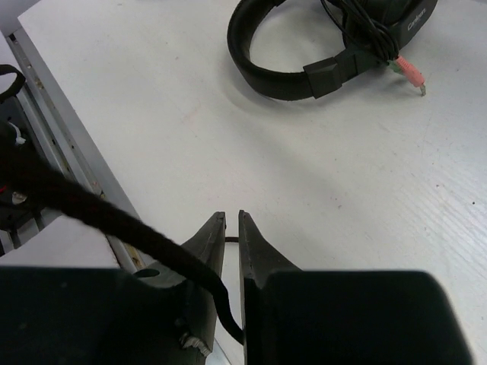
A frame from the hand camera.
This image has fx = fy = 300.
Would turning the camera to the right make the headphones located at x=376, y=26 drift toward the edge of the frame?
No
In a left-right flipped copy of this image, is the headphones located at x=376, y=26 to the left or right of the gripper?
Left
